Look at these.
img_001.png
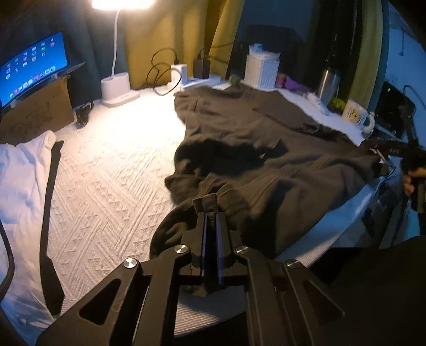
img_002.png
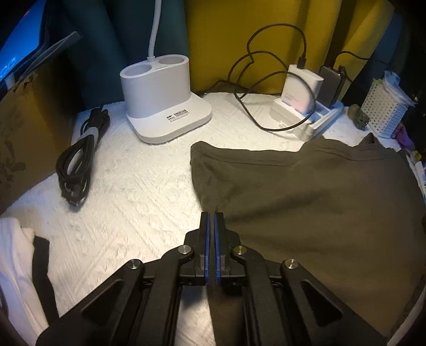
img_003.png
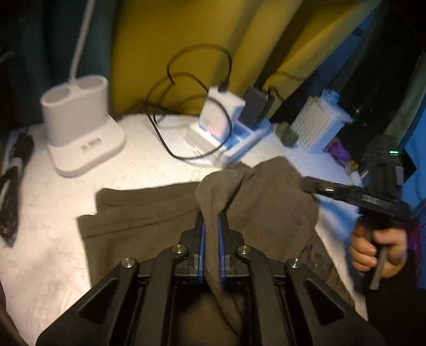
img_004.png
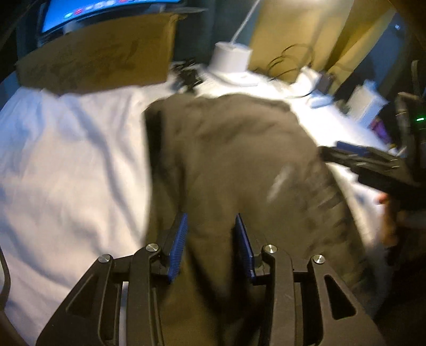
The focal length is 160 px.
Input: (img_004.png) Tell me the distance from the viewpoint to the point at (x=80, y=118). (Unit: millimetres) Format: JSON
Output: {"answer_mm": 123}
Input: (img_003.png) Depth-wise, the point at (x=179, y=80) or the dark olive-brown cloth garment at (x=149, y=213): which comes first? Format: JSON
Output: {"answer": "dark olive-brown cloth garment at (x=149, y=213)"}
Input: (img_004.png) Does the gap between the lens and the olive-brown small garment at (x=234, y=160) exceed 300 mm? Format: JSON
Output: {"answer": false}
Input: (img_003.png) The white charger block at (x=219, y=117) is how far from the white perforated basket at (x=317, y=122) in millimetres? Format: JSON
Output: {"answer_mm": 282}
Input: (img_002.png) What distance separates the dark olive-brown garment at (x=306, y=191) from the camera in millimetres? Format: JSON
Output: {"answer_mm": 120}
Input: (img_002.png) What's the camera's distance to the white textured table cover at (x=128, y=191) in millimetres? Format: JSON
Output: {"answer_mm": 138}
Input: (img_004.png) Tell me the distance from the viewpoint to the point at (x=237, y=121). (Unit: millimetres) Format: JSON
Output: {"answer_mm": 165}
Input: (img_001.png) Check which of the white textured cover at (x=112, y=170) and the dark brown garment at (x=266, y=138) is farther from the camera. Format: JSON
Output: {"answer": "dark brown garment"}
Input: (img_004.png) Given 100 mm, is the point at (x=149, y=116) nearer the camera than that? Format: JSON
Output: {"answer": false}
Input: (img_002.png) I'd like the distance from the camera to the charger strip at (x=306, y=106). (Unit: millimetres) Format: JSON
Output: {"answer_mm": 173}
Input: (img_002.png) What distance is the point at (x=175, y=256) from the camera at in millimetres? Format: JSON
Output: {"answer_mm": 70}
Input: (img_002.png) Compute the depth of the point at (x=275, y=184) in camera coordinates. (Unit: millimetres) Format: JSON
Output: {"answer_mm": 132}
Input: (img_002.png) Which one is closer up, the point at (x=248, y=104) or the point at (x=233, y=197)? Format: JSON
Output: {"answer": "point at (x=233, y=197)"}
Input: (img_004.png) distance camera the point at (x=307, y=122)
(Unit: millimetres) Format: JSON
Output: {"answer_mm": 272}
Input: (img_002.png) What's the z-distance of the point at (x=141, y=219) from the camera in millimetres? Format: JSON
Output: {"answer_mm": 124}
